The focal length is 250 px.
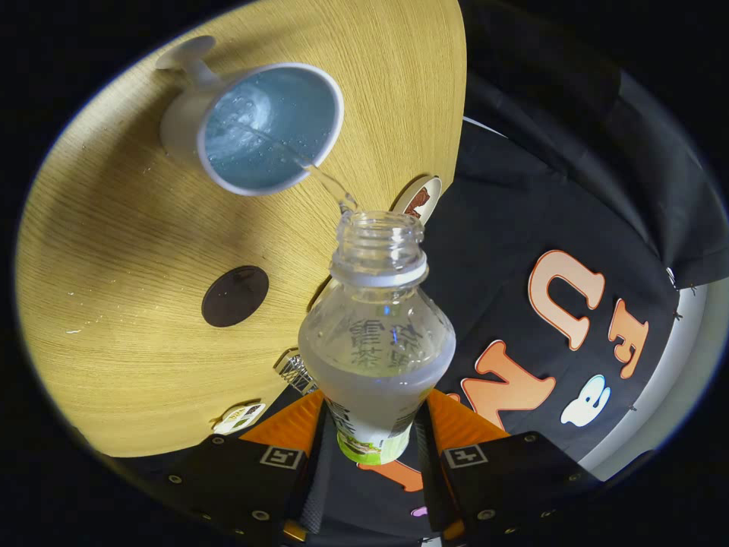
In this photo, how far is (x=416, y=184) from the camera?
45.7 centimetres

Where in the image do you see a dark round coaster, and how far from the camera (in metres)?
(235, 296), 0.282 metres

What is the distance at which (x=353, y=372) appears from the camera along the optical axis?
7.5 centimetres

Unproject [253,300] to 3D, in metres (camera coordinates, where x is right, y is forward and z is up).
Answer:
(-0.156, 0.322, -0.042)

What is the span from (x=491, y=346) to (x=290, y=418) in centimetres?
65.5

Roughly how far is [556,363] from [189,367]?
0.900m

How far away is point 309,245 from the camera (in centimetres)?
35.0

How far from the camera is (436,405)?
0.343 feet

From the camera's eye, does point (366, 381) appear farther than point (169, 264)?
No

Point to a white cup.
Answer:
(263, 125)

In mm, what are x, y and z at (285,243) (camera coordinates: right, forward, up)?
(-100, 304, 44)

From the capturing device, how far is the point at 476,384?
57.3 cm

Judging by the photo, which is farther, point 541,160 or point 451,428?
point 541,160

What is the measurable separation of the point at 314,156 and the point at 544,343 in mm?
786

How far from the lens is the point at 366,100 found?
21.1 centimetres

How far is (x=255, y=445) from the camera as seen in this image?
0.064 m

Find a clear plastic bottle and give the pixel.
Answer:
(377, 334)

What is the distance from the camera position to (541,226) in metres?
0.688

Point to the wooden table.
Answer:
(111, 251)

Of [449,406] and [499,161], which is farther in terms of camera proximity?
[499,161]

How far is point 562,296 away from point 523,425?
1.593 ft

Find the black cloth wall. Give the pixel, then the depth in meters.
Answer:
(566, 228), 0.668 meters
